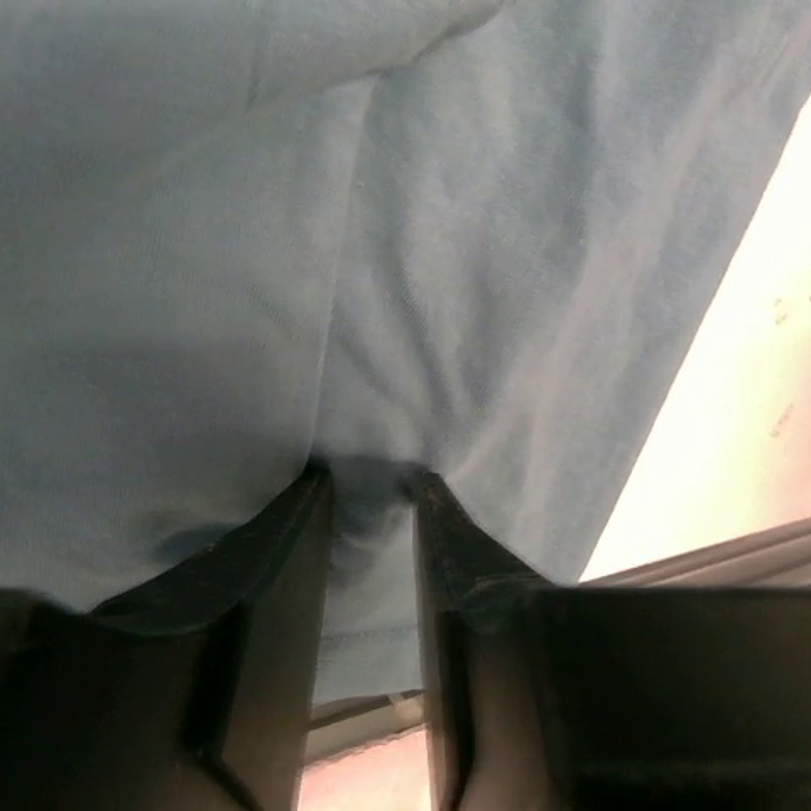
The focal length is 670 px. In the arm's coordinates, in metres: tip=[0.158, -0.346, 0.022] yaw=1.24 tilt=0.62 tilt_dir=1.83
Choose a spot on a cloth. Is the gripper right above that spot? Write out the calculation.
Cloth: at (507, 254)
Going straight down, the gripper lands at: (359, 475)
Gap right in the picture ~ 0.038 m
Gap up in the picture ~ 0.047 m
Picture right, in the arm's axes = (cos(yaw), sin(yaw)) = (cos(1.24), sin(1.24)) = (0.325, 0.946)
Picture up, in the arm's axes = (-sin(yaw), cos(yaw)) = (-0.946, 0.325)
Move = gap right * picture right + gap up * picture up = 0.038 * (0.325, 0.946) + 0.047 * (-0.946, 0.325) = (-0.032, 0.051) m
New position = tip + move = (0.158, -0.346) + (-0.032, 0.051) = (0.126, -0.295) m
Distance to move = sqrt((-0.032)**2 + 0.051**2) = 0.060 m
Lined up (within 0.02 m)? 0.060 >= 0.02, so no
